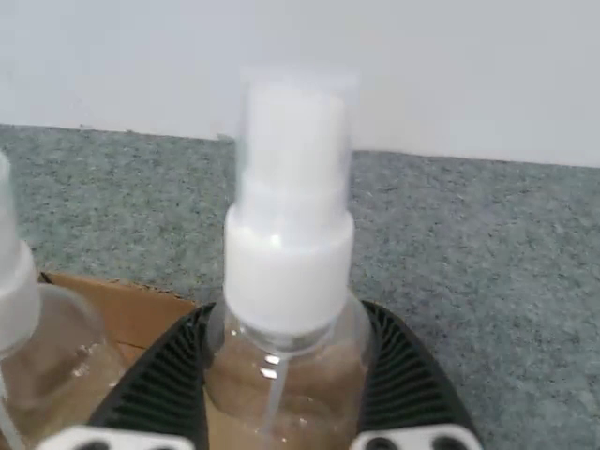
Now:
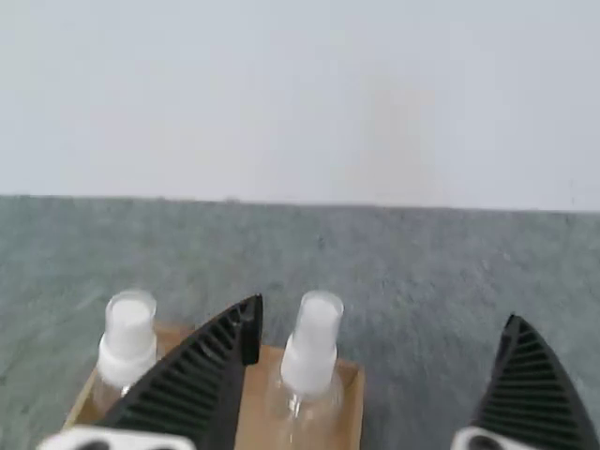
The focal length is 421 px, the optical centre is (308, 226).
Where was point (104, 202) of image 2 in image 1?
[56, 133]
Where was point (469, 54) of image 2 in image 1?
out of view
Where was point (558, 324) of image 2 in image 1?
out of view
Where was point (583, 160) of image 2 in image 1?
out of view
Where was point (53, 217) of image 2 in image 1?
out of view
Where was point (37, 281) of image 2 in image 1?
out of view
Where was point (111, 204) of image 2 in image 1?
[65, 136]
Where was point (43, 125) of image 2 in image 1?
out of view
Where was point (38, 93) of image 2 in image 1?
out of view
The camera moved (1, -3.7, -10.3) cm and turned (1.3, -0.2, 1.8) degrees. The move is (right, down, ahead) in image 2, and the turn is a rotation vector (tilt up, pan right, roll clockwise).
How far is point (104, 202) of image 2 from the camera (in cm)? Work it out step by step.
In image 1: (56, 133)
Lens distortion: small
Without the rotation = (56, 133) rotated by (-1.3, 0.2, -1.8) degrees = (56, 151)
Disparity in y = 151 − 202 = -51 px
Pixels from centre = 151 − 226 = -75 px
Depth = (focal length × move down − pixels from centre × move ahead) / disparity = (421 × (-3.7) − (-75) × (-10.3)) / (-51) = (-1557.7 − 772.5) / (-51) = -2330.2 / (-51) = 45.7 cm
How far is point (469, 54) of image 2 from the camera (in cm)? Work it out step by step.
In image 1: out of view, so can't triangulate
Depth by eye ≈ 39.8 cm
